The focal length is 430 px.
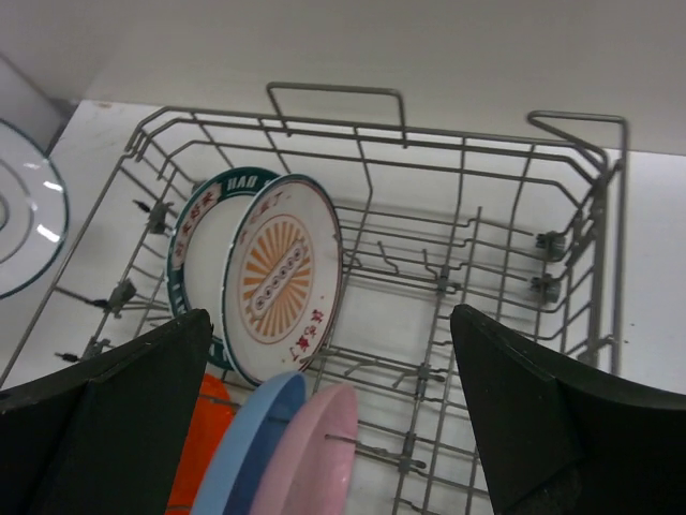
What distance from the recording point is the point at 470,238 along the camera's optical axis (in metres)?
0.507

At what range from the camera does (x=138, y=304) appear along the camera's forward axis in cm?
55.6

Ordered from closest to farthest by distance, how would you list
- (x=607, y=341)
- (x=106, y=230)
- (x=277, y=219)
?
1. (x=607, y=341)
2. (x=277, y=219)
3. (x=106, y=230)

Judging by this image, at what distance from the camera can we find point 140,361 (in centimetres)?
9.9

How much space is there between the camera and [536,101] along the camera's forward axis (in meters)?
0.484

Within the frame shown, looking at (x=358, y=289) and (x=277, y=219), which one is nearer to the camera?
(x=277, y=219)

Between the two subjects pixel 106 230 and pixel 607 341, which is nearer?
pixel 607 341

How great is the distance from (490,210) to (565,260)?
0.338 feet

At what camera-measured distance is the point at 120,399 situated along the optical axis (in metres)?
0.090

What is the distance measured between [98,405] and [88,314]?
573 mm

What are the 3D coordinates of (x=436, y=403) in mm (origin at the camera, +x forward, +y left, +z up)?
(454, -98, -154)

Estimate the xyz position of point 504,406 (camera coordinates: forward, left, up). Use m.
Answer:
(0.100, -0.038, -0.035)

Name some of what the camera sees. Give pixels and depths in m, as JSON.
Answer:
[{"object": "teal-rimmed plate", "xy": [198, 236], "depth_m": 0.370}, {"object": "sunburst plate", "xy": [281, 274], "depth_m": 0.402}]

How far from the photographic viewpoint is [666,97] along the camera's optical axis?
1.421ft

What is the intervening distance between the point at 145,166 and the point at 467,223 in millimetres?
498

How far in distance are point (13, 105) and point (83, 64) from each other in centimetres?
19.8

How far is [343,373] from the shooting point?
485 mm

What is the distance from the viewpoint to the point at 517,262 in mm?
491
